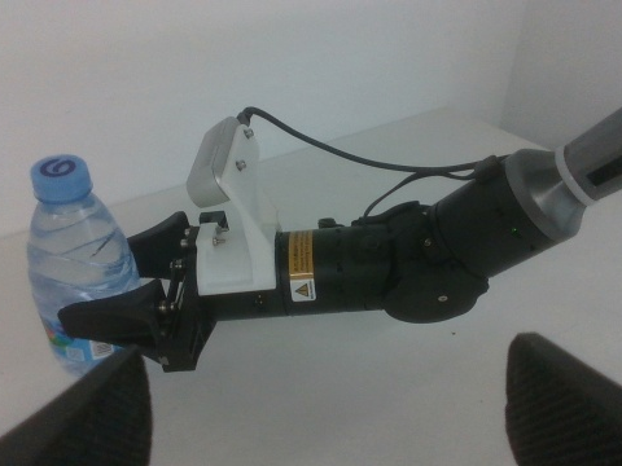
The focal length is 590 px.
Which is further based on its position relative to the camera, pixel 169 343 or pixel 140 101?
pixel 140 101

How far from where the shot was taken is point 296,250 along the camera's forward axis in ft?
1.148

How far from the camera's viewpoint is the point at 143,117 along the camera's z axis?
607 mm

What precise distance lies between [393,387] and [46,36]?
41.9 cm

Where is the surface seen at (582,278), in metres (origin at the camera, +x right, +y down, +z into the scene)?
(0.252, 0.043, 0.547)

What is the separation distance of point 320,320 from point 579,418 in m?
0.414

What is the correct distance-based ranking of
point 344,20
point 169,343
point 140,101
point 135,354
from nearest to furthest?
point 135,354
point 169,343
point 140,101
point 344,20

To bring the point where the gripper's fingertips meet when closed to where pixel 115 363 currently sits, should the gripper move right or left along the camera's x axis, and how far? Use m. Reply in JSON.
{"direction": "left", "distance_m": 0.039}

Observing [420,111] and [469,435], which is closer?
[469,435]

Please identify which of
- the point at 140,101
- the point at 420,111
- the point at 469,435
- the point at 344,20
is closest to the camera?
the point at 469,435

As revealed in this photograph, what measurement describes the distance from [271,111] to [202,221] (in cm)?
36.7

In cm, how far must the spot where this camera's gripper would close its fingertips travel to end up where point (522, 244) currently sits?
22.5

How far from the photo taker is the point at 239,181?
323 millimetres

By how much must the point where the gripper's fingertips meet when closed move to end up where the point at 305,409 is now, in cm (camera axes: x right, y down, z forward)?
(-0.9, 9.5, 30.0)

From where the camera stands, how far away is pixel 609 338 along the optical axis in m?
0.480

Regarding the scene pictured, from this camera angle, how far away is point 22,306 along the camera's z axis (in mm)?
517

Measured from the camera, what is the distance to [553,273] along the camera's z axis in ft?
1.822

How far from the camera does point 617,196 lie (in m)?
0.681

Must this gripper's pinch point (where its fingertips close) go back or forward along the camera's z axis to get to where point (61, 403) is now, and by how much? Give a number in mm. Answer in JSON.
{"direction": "back", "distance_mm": 27}

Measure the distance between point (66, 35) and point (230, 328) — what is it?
0.300 metres

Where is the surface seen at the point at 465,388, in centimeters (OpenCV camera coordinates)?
(11.5, 11.6, 43.6)

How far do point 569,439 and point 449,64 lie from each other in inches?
31.97

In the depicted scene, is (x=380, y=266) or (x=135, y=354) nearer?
(x=135, y=354)

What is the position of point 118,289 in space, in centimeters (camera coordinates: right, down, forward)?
(-12.4, 3.6, 38.0)

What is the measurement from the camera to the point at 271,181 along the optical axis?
0.721 m

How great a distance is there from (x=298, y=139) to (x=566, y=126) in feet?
1.392

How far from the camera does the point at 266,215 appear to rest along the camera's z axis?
0.350 metres
